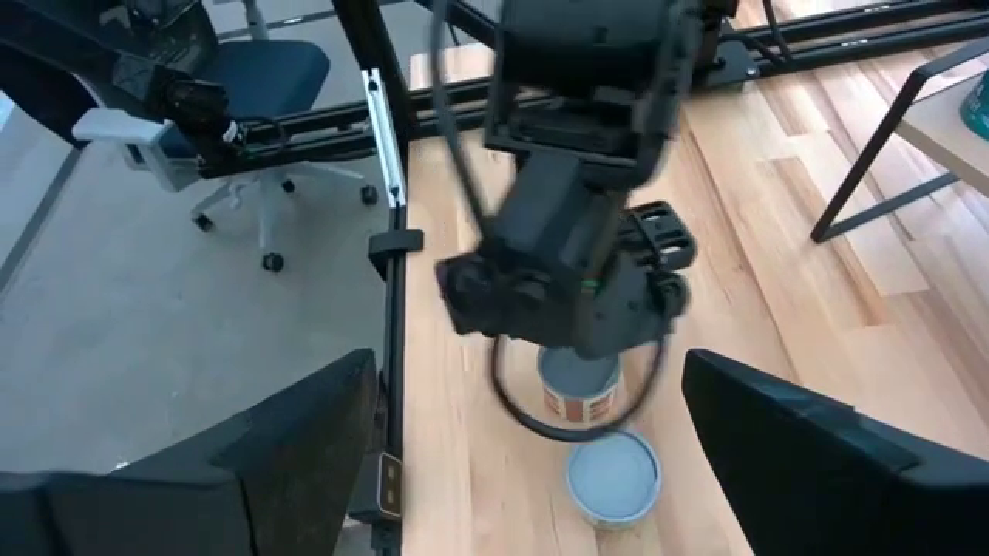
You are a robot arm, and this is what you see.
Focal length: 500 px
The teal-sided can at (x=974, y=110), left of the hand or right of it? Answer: Right
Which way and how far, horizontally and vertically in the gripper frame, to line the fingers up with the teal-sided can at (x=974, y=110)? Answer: 30.8 cm to the right / 4.6 cm up
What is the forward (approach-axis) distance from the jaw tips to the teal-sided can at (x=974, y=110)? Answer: ~25.2 cm
